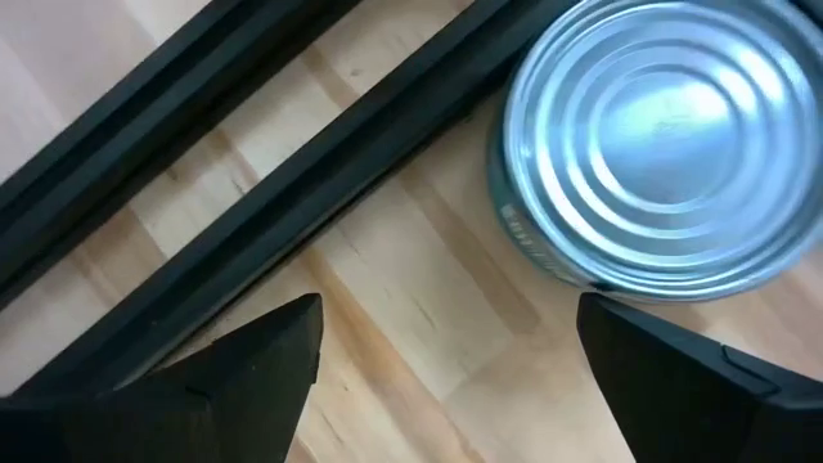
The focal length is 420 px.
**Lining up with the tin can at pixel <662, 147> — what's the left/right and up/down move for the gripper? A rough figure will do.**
Move the gripper 5 centimeters right and 4 centimeters up.

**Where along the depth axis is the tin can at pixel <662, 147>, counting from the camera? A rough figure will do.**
Close to 10 centimeters.

